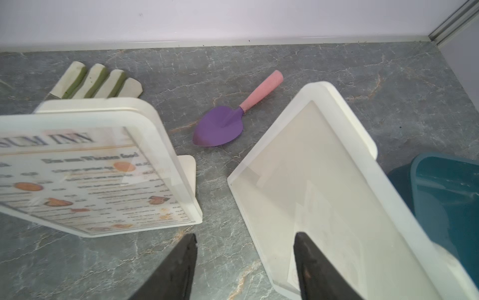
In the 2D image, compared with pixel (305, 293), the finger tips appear higher.
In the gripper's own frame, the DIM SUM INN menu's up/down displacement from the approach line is 9 millimeters up.
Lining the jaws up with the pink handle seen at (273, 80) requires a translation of 64 millimeters right and 48 millimeters up.
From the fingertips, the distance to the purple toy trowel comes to 244 millimeters.
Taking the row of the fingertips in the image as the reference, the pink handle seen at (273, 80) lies above it.
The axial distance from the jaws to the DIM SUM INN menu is 45 millimeters.
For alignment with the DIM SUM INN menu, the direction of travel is left.
